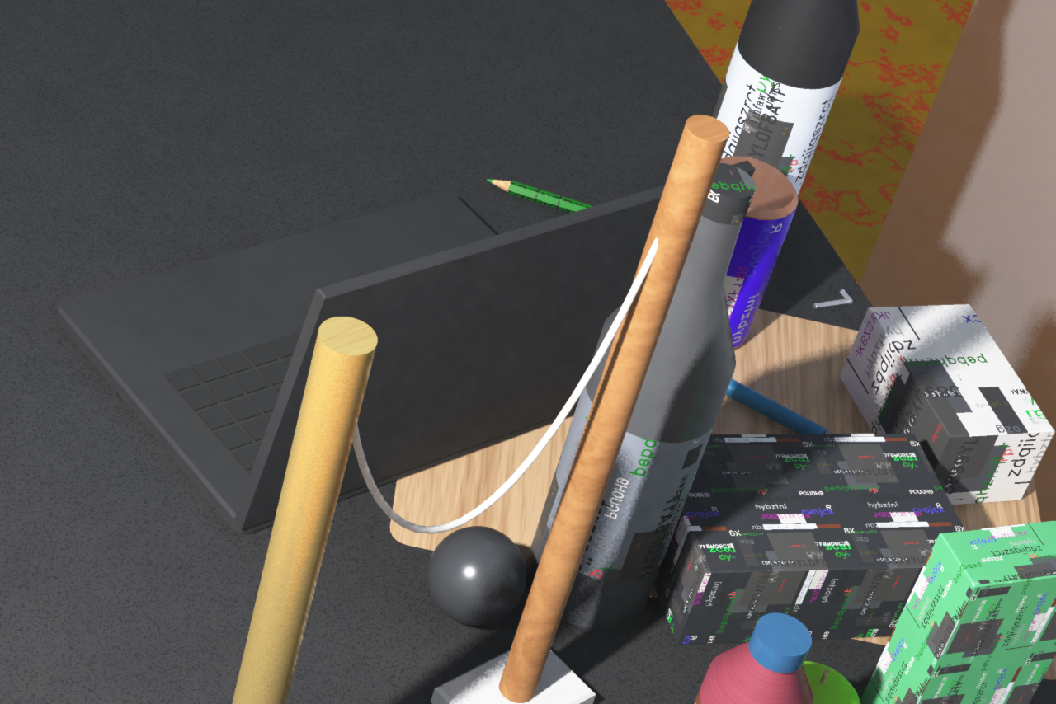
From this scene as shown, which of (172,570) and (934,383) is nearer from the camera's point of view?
(172,570)

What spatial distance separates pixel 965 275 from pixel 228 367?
2.964ft

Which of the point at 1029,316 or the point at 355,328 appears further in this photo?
the point at 1029,316

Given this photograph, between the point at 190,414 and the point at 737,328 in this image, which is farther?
the point at 737,328

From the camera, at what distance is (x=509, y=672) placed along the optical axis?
1.32m

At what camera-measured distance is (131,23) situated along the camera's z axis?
177.5 centimetres

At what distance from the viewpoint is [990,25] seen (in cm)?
212.0

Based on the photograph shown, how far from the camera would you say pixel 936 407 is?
1.54m

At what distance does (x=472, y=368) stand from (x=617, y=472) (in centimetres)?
13.0

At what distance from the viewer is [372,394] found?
4.481 feet

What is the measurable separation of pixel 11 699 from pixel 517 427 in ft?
1.26

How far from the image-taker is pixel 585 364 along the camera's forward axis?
150.4cm

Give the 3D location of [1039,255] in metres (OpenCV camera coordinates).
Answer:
(0.440, -0.083, 2.075)

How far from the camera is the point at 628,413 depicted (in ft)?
3.93

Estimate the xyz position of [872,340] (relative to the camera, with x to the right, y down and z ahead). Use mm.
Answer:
(229, -8, 1605)

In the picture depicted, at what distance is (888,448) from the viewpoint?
1501 millimetres

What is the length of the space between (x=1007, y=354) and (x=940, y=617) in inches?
34.06
